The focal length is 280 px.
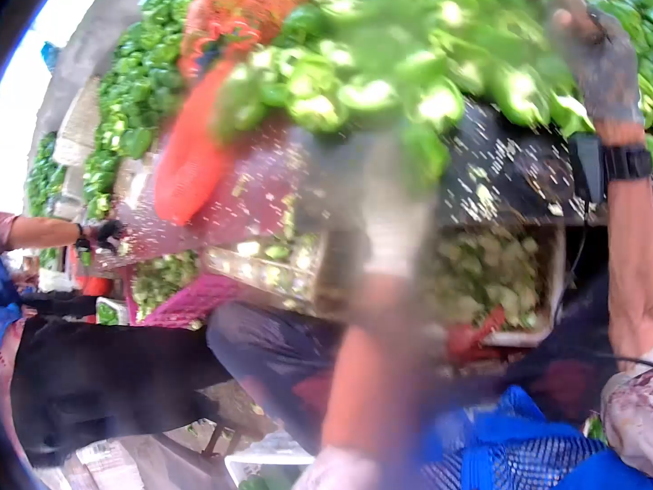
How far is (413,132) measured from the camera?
0.302 m

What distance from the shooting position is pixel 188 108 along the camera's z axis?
0.507m

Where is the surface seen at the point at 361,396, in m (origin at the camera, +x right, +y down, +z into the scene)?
(0.031, 0.161, 0.261)

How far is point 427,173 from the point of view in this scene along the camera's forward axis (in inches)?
12.14

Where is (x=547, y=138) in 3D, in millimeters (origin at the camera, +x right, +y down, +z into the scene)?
(327, -172, 298)

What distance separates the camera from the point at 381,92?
37.3 cm

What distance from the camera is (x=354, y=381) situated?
0.276 metres

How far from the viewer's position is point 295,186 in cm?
45.3

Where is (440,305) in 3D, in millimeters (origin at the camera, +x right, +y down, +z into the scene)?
(209, 113, 472)

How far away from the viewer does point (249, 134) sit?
507 mm

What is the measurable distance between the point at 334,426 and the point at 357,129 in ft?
1.404

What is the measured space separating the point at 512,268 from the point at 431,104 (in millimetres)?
344

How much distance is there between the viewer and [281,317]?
423mm

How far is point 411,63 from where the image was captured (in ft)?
1.107
